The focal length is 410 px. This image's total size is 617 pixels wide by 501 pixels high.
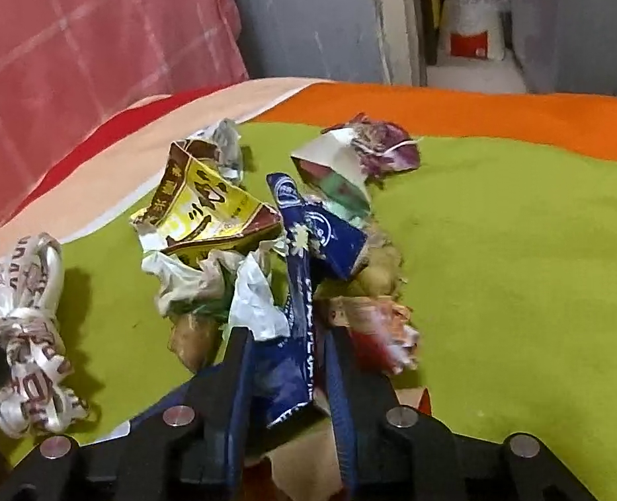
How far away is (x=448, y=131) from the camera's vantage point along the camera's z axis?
19.7cm

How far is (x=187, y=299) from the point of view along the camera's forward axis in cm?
14.1

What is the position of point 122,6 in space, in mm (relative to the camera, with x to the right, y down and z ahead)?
(-183, -244, 323)

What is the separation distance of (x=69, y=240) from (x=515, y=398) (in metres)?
0.217

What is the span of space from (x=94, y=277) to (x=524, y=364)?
0.184m

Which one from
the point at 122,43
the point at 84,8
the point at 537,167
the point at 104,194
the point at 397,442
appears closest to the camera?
the point at 397,442

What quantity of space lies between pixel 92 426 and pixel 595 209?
0.707 ft

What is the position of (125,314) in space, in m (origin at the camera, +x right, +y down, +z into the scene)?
(-0.078, 0.028, 0.161)

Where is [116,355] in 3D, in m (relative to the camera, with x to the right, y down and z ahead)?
(-0.076, 0.043, 0.146)

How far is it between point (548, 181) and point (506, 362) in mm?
91

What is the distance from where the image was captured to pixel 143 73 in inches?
14.68

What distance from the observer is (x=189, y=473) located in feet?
0.214

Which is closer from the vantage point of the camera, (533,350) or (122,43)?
(533,350)

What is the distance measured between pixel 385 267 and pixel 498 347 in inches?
2.03

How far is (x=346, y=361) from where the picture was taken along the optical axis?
0.322 feet

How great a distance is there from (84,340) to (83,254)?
56mm

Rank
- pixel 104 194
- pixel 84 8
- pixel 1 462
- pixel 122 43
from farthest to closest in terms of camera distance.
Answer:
1. pixel 122 43
2. pixel 84 8
3. pixel 104 194
4. pixel 1 462

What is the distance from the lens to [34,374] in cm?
11.6

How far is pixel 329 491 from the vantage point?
9.2cm

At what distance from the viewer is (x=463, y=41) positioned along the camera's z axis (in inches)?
49.41

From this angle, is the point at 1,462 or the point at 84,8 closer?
the point at 1,462

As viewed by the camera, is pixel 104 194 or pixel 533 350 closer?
pixel 533 350

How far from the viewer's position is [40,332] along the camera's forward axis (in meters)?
0.126
